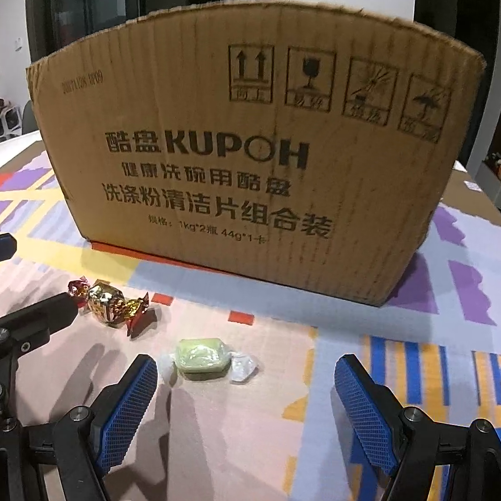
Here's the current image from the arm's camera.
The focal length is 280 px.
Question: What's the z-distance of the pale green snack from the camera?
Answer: 13.2 cm

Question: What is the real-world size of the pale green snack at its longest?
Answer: 2.7 cm

